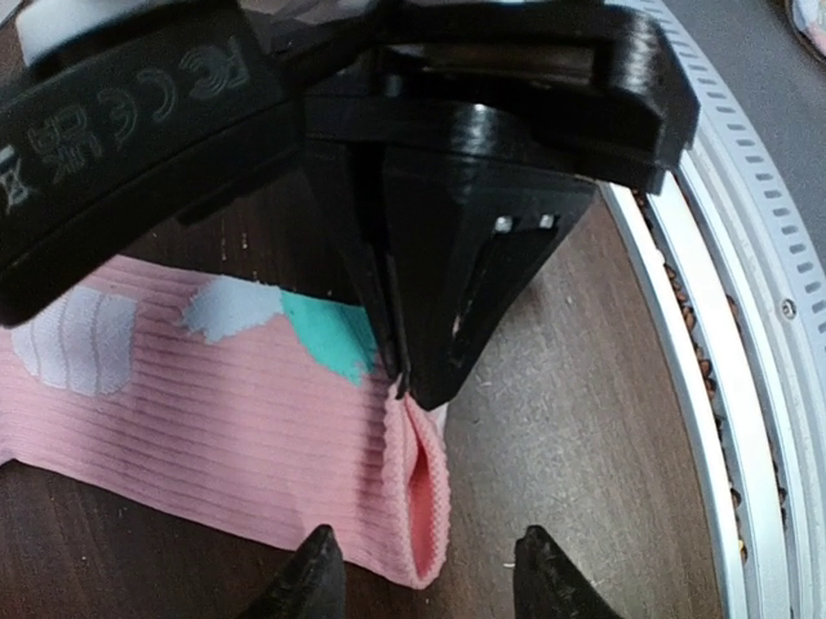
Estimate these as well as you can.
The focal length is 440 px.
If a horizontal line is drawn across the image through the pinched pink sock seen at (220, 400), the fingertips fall below it.
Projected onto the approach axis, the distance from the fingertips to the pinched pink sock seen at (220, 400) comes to 4.5cm.
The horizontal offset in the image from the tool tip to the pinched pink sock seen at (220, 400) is 6.9cm to the left.
